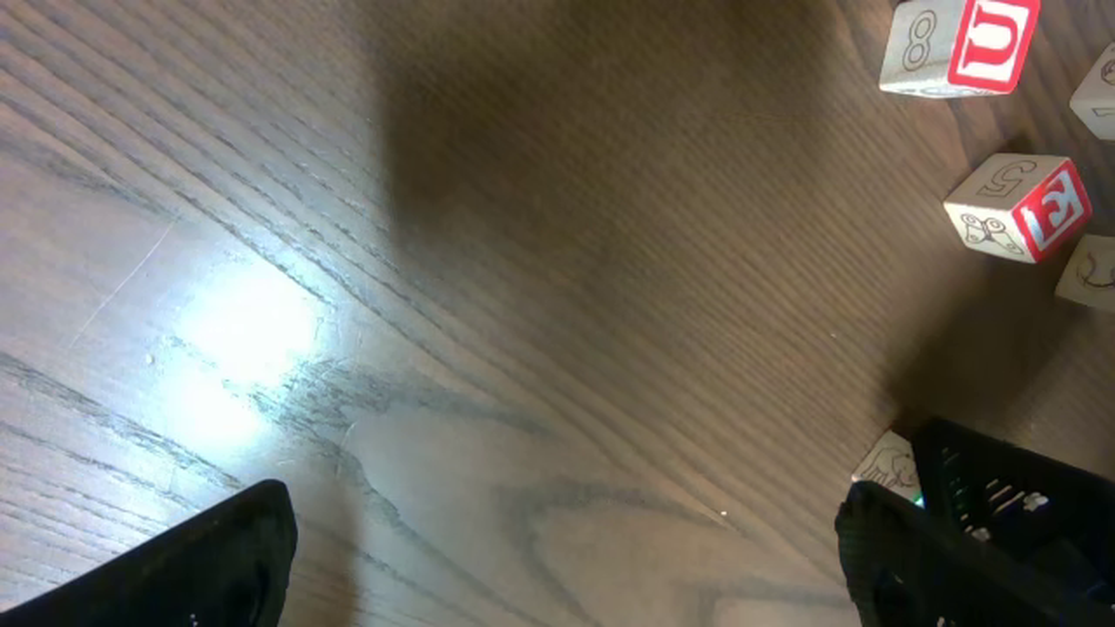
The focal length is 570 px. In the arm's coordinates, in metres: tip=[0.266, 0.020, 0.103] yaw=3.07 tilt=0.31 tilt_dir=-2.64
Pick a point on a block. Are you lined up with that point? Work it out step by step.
Block: pixel (1020, 208)
Spot straight below the gripper: (473, 318)
Error right in the picture ≈ 0.203 m
Error up in the picture ≈ 0.040 m
Picture right, in the arm's axes = (cos(yaw), sin(yaw)) = (cos(3.07), sin(3.07)) = (-0.997, 0.072)
Picture up, in the arm's axes = (-sin(yaw), cos(yaw)) = (-0.072, -0.997)
Move = error right · picture right + error up · picture up = 0.203 · (-0.997, 0.072) + 0.040 · (-0.072, -0.997) = (-0.205, -0.025) m
Target = tip + move = (0.266, 0.020) + (-0.205, -0.025) = (0.061, -0.005) m
Distance to move = √((-0.205)² + (-0.025)²) = 0.207 m
Lined up (within 0.02 m)? 0.207 ≥ 0.02, so no
